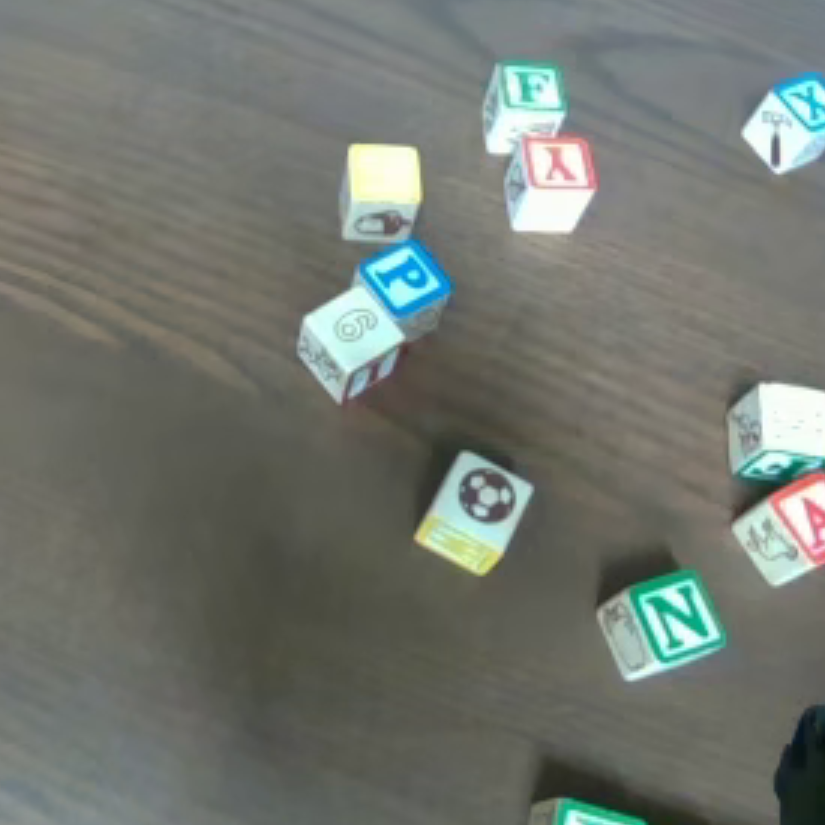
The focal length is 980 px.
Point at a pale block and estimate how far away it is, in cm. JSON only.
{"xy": [523, 106], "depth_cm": 44.2}
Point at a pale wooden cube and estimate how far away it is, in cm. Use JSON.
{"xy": [484, 496], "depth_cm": 35.6}
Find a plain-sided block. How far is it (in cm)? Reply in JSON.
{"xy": [778, 418], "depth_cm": 38.3}
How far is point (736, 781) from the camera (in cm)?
35.1
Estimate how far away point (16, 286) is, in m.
0.41
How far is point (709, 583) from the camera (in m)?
0.38
